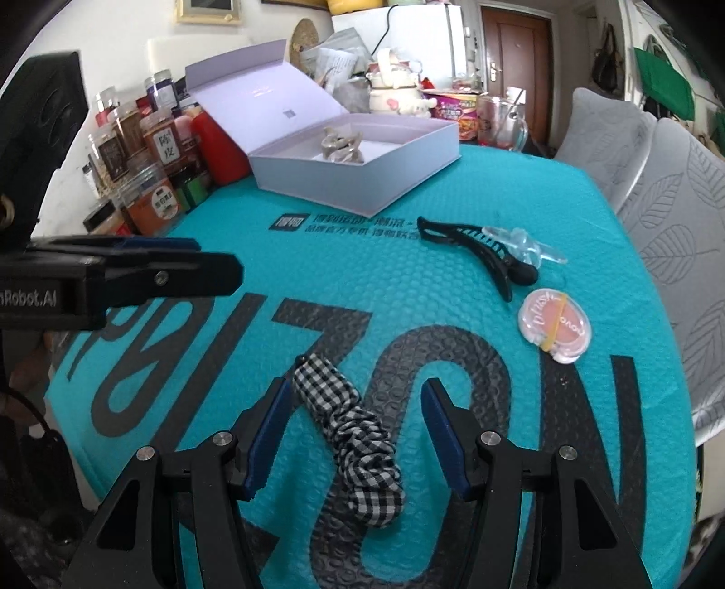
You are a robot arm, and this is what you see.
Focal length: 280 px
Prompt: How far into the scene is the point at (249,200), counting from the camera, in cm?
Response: 35.6

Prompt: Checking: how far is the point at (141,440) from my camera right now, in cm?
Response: 13.6

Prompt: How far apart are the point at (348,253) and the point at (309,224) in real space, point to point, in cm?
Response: 7.3

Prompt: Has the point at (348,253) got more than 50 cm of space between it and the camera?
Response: No.

